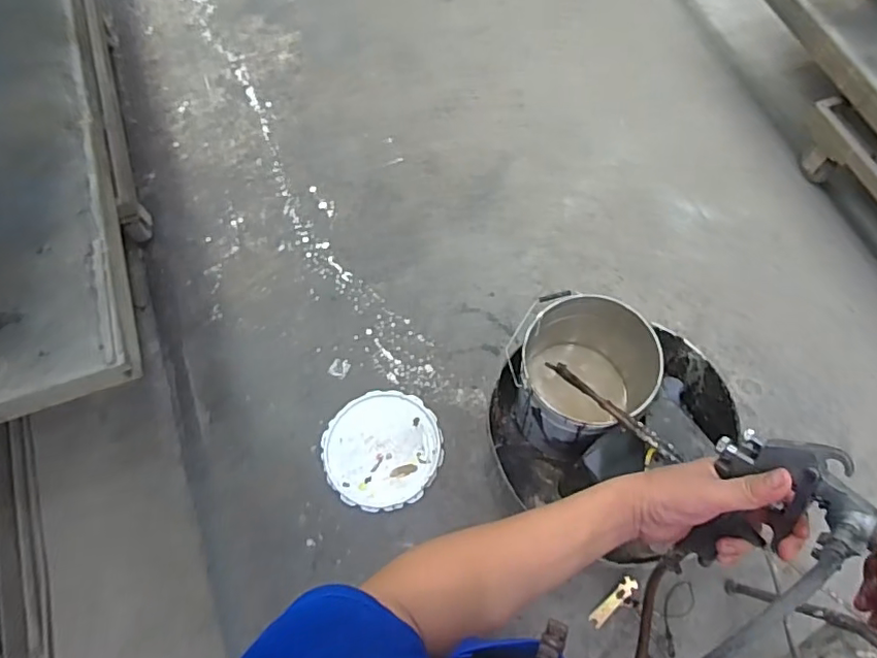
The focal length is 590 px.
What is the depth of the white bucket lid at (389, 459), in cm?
153.6
